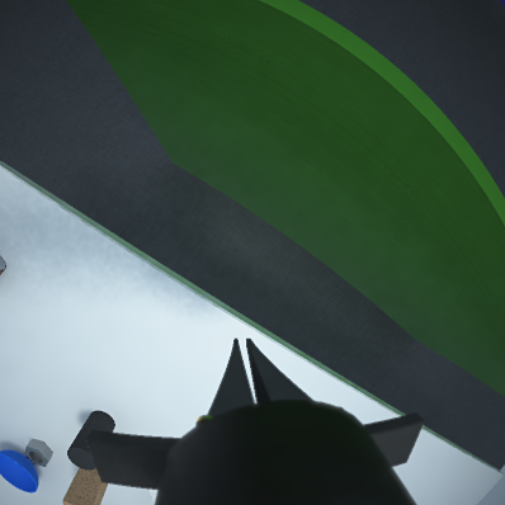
In the wrist camera view, aligning the jaws with the cylinder at 80,445 takes a move of 0.16 metres to the left and 0.14 metres down.
The in-plane displacement between the gripper axis and the nut amounts to 0.27 metres to the left and 0.22 metres down.
To point right at the box at 84,499, I need to shift 0.17 metres to the left and 0.22 metres down.
The planar move that aligns the end effector with point 141,64 is 0.12 metres to the left and 0.31 metres up.
The sideways correction needed to align the end effector with point 183,47 is 0.05 metres to the left.
